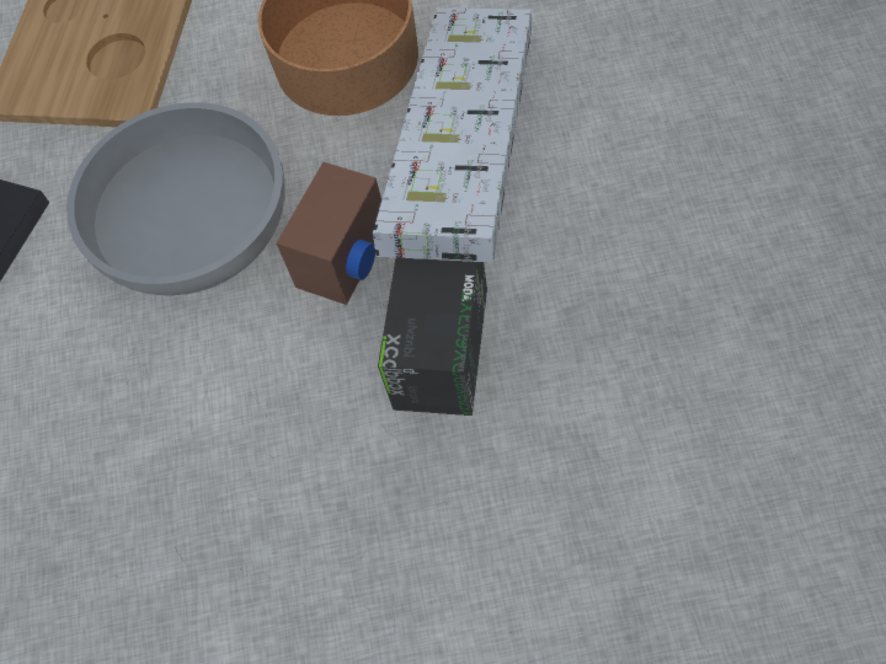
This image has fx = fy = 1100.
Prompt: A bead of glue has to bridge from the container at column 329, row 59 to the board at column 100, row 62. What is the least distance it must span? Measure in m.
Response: 0.076

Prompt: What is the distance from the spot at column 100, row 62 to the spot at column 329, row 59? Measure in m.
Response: 0.170

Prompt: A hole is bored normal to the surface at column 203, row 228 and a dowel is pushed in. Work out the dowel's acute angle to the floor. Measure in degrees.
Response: 90

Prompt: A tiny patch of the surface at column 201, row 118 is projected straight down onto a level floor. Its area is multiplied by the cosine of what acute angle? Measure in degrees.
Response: 82

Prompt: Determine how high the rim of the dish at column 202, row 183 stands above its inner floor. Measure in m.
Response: 0.022

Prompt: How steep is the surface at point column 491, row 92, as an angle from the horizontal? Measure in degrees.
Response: 16

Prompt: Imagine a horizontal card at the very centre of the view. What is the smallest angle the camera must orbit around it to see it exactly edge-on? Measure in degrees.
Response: 62

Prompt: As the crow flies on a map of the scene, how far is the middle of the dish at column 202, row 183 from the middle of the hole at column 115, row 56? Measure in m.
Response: 0.149

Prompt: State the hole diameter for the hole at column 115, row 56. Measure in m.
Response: 0.043

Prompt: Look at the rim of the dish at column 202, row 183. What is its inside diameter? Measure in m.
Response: 0.130

